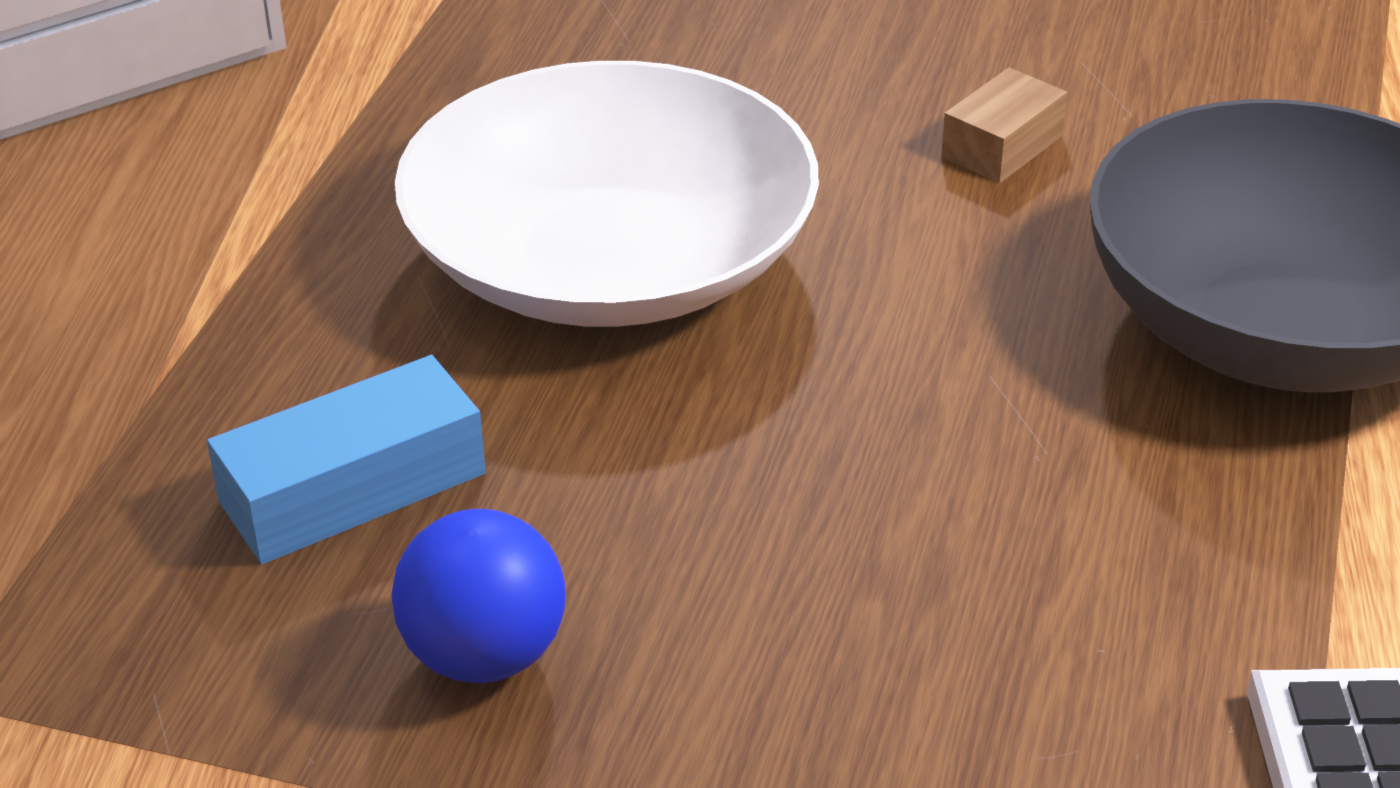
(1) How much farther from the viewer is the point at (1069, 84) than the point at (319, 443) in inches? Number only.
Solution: 9.2
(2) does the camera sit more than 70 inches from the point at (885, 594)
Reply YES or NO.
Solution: NO
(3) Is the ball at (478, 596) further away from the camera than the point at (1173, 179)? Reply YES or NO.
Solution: NO
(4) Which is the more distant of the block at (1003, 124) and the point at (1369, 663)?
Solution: block at (1003, 124)
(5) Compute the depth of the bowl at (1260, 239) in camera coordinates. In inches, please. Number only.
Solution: 35.8
